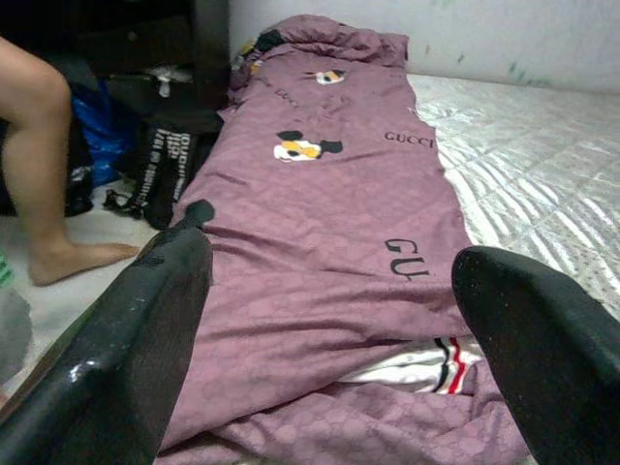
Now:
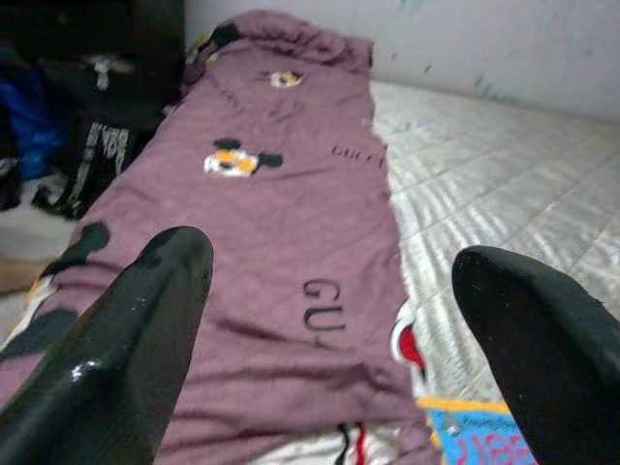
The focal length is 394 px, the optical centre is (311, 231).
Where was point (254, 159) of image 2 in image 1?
[316, 146]
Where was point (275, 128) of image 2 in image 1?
[329, 119]
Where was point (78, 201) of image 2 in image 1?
[146, 200]
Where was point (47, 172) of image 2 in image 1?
[114, 178]
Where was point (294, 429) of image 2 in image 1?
[408, 339]
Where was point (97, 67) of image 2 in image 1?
[160, 78]
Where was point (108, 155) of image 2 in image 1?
[173, 157]
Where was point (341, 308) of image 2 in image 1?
[422, 258]
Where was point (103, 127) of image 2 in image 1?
[166, 132]
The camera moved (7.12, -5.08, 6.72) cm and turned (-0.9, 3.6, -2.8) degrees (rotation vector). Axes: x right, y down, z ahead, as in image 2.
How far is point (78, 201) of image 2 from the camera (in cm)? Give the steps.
In image 1: (146, 200)
Lens distortion: small
Corrected for the turn = (146, 200) rotated by (0.9, -3.6, 2.8) degrees = (118, 184)
Shift in x = 118 - 78 = 40 px
Pixels from centre = 118 - 311 = -193 px
Depth = (focal length × move right - pixels from centre × move ahead) / shift = (394 × 7.12 - (-193) × 6.72) / 40 = (2805.28 - (-1296.96)) / 40 = 4102.24 / 40 = 102.6 cm
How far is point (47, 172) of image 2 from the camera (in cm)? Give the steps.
In image 1: (114, 178)
Lens distortion: small
Corrected for the turn = (114, 178) rotated by (0.9, -3.6, 2.8) degrees = (85, 159)
Shift in x = 85 - 47 = 38 px
Pixels from centre = 85 - 311 = -226 px
Depth = (focal length × move right - pixels from centre × move ahead) / shift = (394 × 7.12 - (-226) × 6.72) / 38 = (2805.28 - (-1518.72)) / 38 = 4324 / 38 = 113.8 cm
